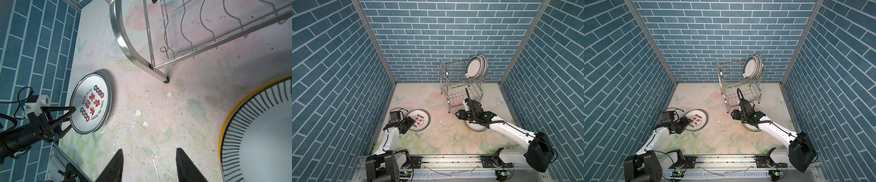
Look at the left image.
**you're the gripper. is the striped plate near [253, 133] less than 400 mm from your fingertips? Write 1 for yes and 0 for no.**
1

